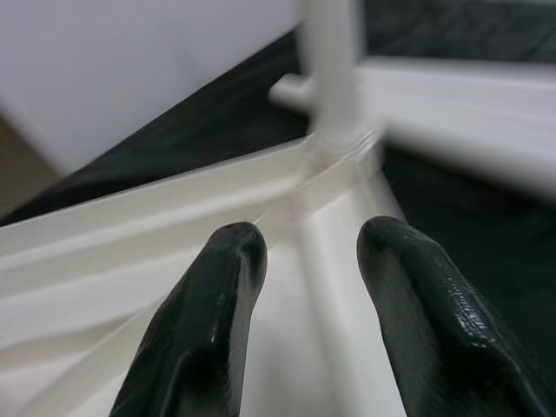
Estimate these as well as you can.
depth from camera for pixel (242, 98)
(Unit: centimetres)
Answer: About 40.6cm
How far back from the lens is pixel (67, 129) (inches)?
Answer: About 14.3in
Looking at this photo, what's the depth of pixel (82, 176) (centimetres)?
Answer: About 38.3cm
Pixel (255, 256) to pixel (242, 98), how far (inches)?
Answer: About 13.7in
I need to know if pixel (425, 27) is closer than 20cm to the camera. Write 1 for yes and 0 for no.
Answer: 0
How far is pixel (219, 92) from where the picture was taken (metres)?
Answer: About 0.434m
